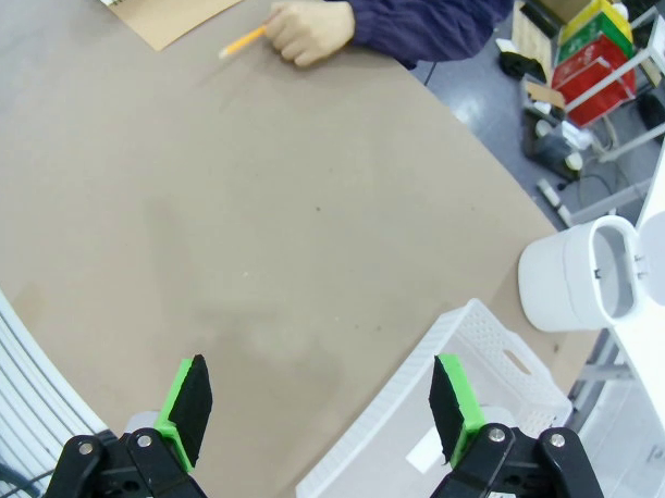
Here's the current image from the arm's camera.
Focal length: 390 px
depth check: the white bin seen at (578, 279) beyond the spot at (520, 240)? no
